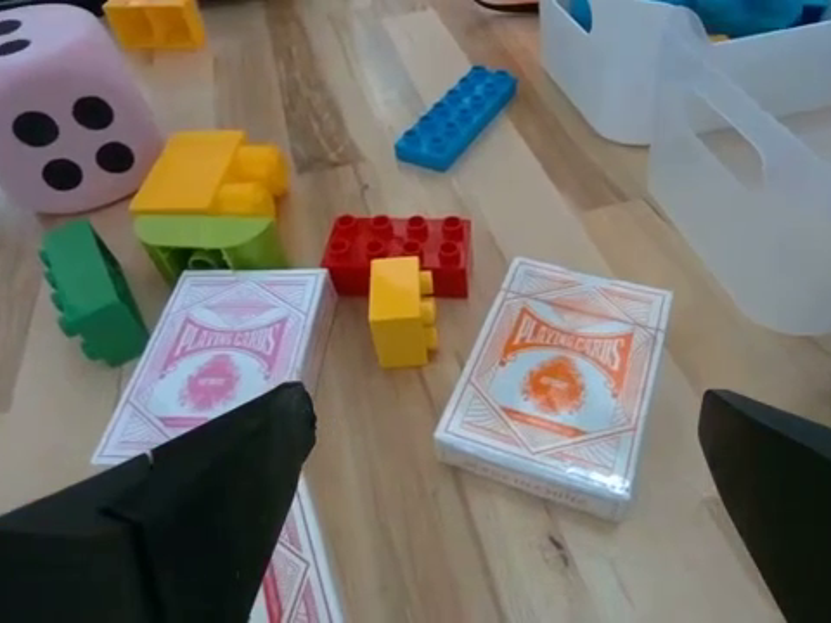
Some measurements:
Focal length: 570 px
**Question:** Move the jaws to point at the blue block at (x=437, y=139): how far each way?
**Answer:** 21 millimetres to the left, then 36 millimetres up.

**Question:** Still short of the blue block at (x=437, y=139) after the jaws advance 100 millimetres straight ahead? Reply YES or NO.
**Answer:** YES.

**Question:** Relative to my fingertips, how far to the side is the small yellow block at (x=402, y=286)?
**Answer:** 31 millimetres to the left.

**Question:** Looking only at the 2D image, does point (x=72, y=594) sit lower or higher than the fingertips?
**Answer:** Lower.

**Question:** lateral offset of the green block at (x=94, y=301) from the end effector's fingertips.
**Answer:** 152 millimetres to the left.

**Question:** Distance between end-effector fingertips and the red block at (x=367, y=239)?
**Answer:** 161 millimetres.

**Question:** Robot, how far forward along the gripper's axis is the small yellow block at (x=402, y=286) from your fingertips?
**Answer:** 110 millimetres.

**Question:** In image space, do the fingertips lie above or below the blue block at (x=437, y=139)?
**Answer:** Below.

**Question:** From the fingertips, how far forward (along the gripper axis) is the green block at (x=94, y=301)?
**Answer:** 111 millimetres.

